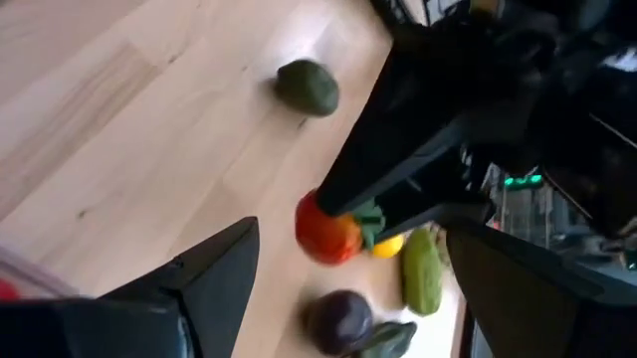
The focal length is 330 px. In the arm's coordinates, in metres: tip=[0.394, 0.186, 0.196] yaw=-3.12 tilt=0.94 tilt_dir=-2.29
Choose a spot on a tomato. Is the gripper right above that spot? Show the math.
Tomato: at (326, 231)
Going straight down, the gripper lands at: (327, 237)
Offset right in the image ~ 0.000 m
Offset up in the image ~ 0.002 m
Image right, in the arm's axes = (cos(yaw), sin(yaw)) = (cos(-3.12), sin(-3.12)) = (-1.000, -0.022)
Image up, in the arm's axes = (-sin(yaw), cos(yaw)) = (0.022, -1.000)
Move = offset right * image right + offset up * image up = 0.000 * (-1.000, -0.022) + 0.002 * (0.022, -1.000) = (0.000, -0.002) m
Target = tip + move = (0.394, 0.186) + (0.000, -0.002) = (0.394, 0.184) m
Distance to move = sqrt(0.000**2 + (-0.002)**2) = 0.002 m
Lined up (within 0.02 m)? 0.002 < 0.02, so yes
